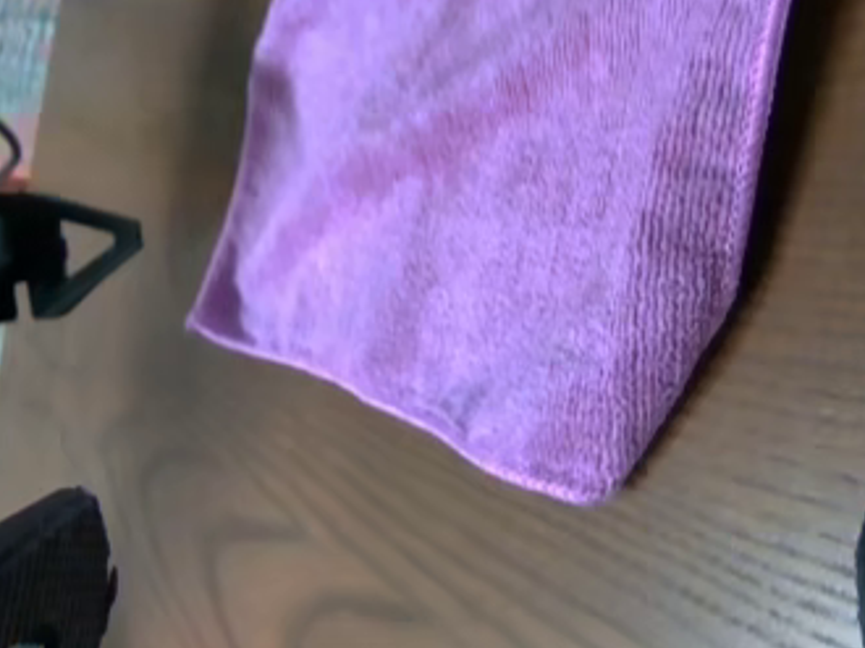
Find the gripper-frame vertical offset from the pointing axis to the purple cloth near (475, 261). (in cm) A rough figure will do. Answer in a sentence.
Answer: It's 4 cm down.
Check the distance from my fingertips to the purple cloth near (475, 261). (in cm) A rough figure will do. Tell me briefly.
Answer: Close to 17 cm.
